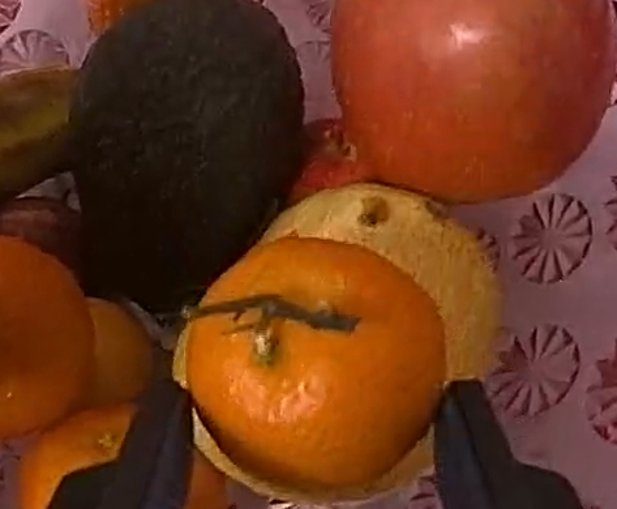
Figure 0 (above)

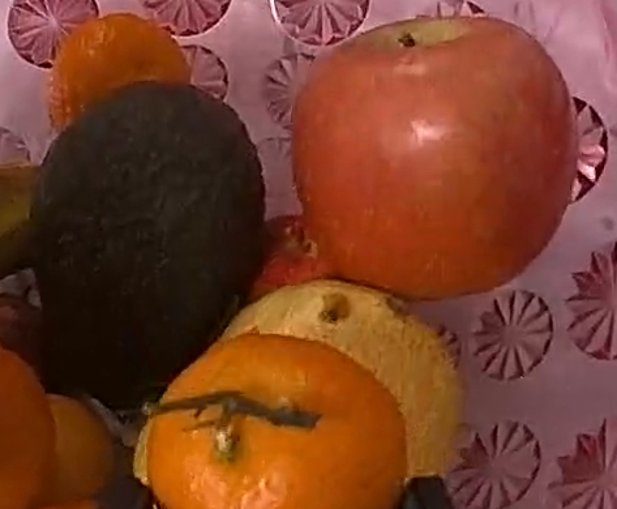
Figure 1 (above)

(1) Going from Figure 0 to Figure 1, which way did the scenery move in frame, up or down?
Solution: down
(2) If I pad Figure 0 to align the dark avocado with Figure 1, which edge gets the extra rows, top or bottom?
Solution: top
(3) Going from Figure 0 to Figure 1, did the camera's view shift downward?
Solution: no
